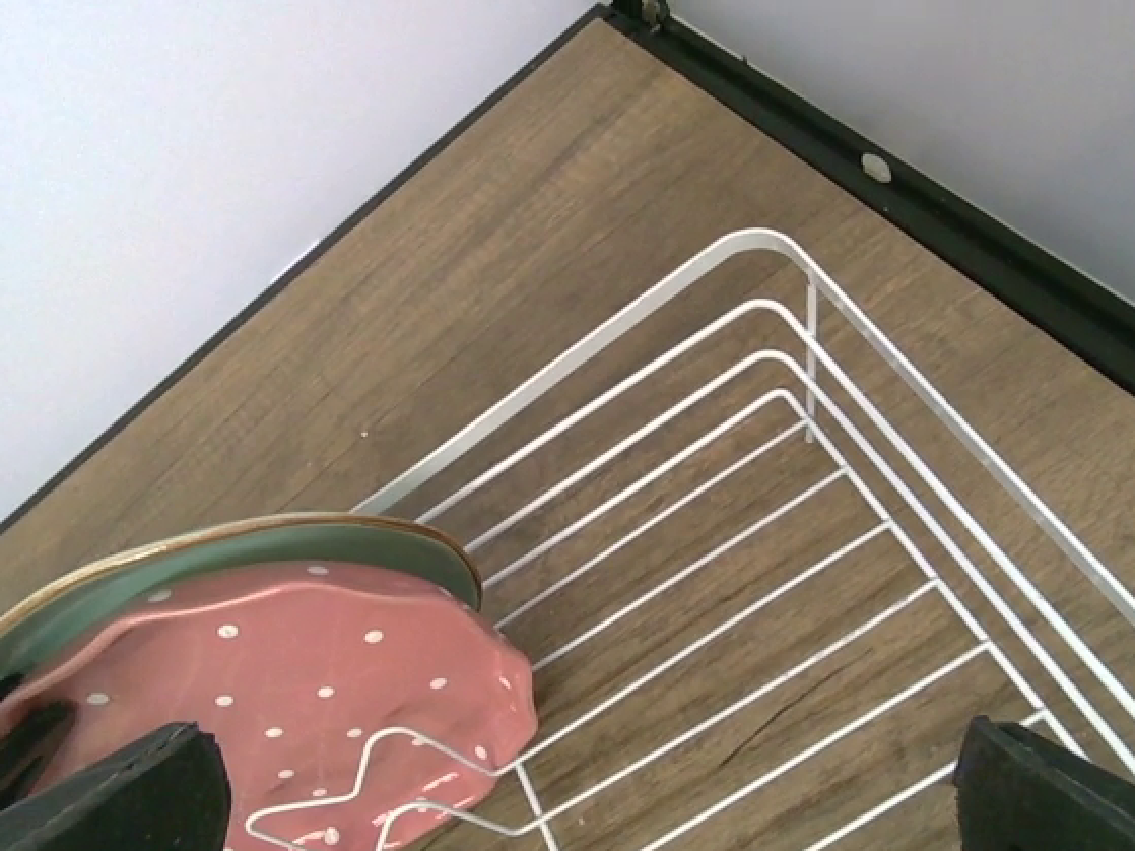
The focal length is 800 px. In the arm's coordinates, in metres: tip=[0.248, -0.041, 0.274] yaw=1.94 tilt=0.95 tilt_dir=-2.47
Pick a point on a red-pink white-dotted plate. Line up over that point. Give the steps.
Red-pink white-dotted plate: at (293, 659)
Going straight down, the gripper lands at: (841, 845)
Error right in the image ≈ -0.165 m
Error up in the image ≈ 0.056 m
Image right, in the arm's axes = (cos(yaw), sin(yaw)) = (cos(1.94), sin(1.94)) = (-0.361, 0.933)
Image up, in the arm's axes = (-sin(yaw), cos(yaw)) = (-0.933, -0.361)
Move = error right × image right + error up × image up = -0.165 × (-0.361, 0.933) + 0.056 × (-0.933, -0.361) = (0.007, -0.174) m
Goal = tip + move = (0.248, -0.041) + (0.007, -0.174) = (0.255, -0.215) m
Distance to move = √(0.007² + (-0.174)²) = 0.174 m
Lined up before moving (within 0.02 m)? 0.174 ≥ 0.02, so no
